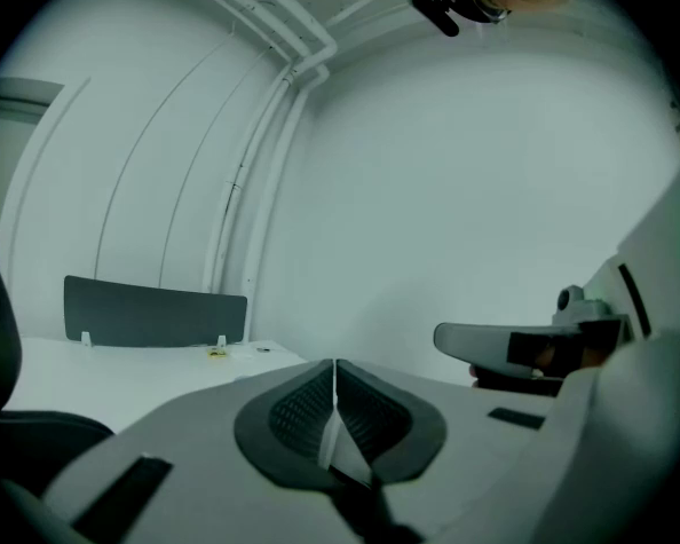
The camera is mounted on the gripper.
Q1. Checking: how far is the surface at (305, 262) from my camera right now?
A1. 98.6 cm

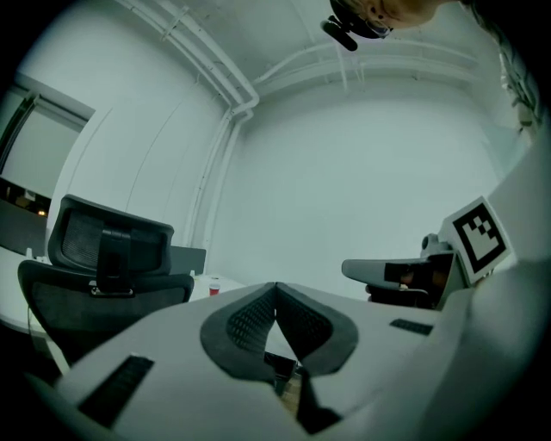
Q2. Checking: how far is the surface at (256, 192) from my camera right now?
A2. 134.8 cm

